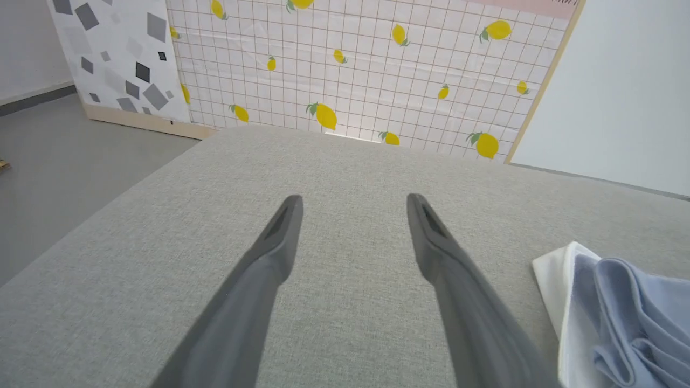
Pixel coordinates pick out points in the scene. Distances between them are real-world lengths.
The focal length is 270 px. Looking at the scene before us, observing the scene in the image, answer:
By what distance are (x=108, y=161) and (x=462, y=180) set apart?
4.183 ft

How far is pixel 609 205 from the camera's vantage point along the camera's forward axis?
1.231 feet

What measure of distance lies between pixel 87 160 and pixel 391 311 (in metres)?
1.336

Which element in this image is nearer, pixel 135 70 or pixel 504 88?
pixel 504 88

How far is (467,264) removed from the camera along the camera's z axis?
72mm

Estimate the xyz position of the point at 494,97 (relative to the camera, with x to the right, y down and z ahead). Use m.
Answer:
(0.496, -0.282, 0.856)

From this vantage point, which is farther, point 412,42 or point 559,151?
point 559,151

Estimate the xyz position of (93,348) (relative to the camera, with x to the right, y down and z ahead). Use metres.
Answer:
(-0.173, 0.114, 0.170)

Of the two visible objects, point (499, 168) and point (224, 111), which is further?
point (224, 111)

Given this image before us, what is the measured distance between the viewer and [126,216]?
27.5 cm

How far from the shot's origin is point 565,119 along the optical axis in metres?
1.026

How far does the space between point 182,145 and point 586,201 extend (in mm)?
1307

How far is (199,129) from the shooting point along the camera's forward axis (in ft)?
3.688

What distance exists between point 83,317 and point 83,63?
4.519ft

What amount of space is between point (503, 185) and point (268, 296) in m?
0.405

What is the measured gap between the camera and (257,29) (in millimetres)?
863

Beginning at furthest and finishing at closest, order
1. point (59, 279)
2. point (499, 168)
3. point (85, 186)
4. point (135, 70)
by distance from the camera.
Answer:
point (135, 70), point (85, 186), point (499, 168), point (59, 279)

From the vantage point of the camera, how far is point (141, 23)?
0.909 m

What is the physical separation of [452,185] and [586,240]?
0.163 metres

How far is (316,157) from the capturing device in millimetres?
402

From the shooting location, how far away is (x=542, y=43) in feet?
2.473

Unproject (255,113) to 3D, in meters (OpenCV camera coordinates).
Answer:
(-0.351, -0.276, 1.038)

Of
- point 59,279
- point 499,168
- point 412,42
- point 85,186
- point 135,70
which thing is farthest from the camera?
point 135,70
